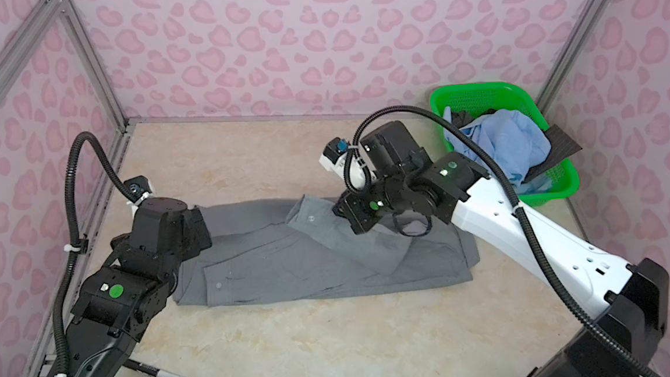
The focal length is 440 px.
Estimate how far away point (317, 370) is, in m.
0.816
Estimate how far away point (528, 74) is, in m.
1.159
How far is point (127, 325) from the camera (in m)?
0.470
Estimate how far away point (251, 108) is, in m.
1.239
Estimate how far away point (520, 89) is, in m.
1.177
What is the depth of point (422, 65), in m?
1.136
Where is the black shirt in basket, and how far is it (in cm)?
(562, 147), 100.9 cm
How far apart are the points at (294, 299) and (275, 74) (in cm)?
57.4
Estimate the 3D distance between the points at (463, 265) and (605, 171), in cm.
41.6
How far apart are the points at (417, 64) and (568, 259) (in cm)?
75.8
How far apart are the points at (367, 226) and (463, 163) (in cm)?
18.9
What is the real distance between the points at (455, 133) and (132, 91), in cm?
90.9
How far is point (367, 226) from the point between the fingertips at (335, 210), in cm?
10.9
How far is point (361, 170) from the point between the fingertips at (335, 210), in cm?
12.7
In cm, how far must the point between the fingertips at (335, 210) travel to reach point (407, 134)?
23.4
